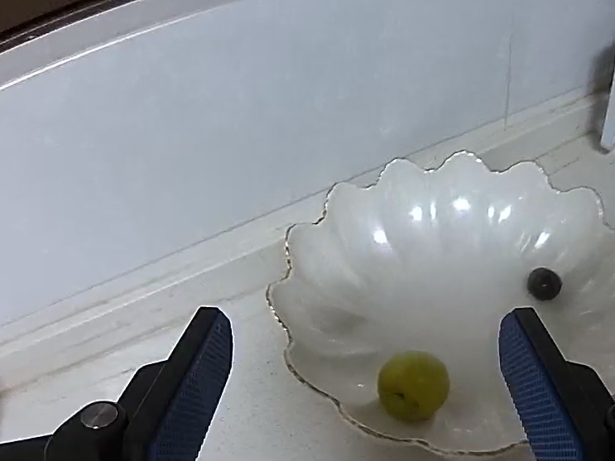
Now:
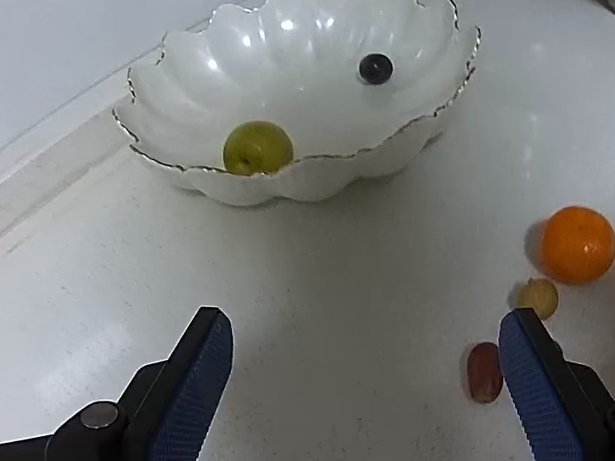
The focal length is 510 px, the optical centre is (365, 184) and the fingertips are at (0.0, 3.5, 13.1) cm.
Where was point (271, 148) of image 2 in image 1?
[428, 387]
